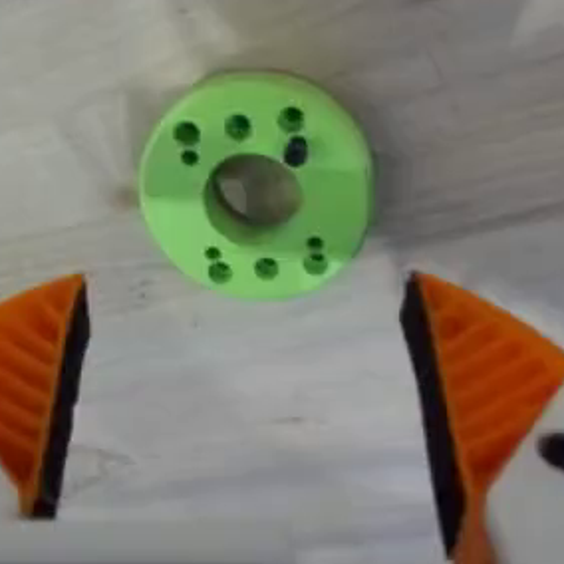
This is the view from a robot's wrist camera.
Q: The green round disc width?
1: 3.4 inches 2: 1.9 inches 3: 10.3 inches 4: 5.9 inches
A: 1
